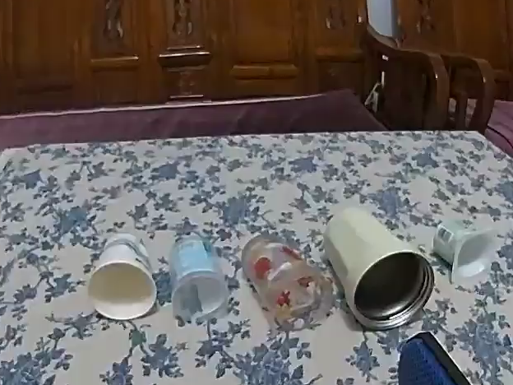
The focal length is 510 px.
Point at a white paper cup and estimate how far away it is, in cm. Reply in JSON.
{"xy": [122, 278], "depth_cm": 50.6}
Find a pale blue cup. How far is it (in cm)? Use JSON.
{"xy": [198, 278], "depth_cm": 49.4}
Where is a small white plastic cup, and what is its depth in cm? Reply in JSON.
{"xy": [466, 249], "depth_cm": 52.9}
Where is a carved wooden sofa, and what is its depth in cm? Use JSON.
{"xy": [116, 25], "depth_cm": 152.8}
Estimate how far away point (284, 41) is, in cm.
153.1
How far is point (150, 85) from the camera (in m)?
1.567
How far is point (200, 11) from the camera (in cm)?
151.5
